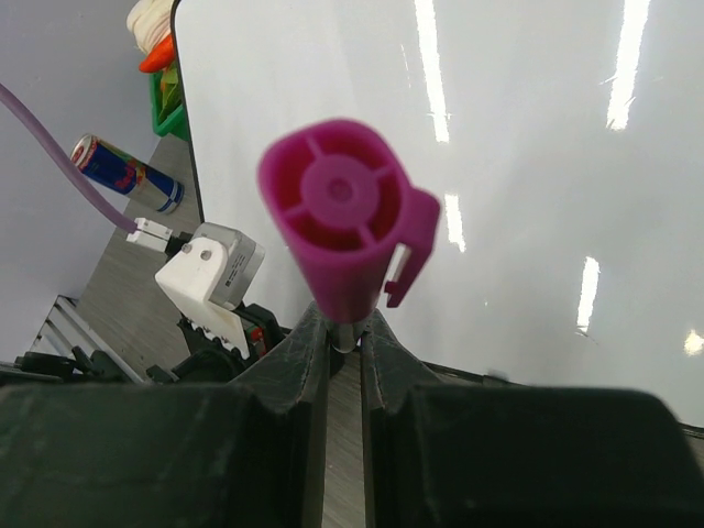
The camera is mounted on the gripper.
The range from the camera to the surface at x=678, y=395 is 21 centimeters.
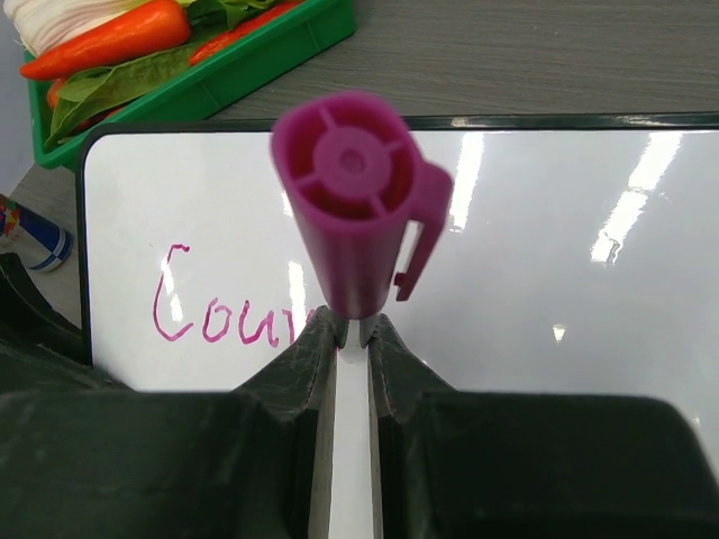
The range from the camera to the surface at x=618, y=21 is 39 centimeters.
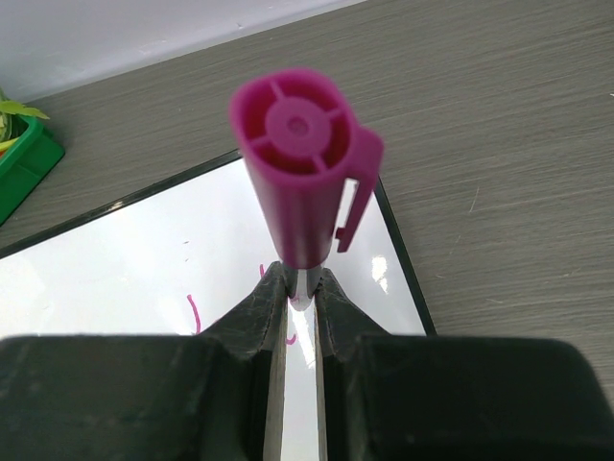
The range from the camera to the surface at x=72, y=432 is 3 centimeters.
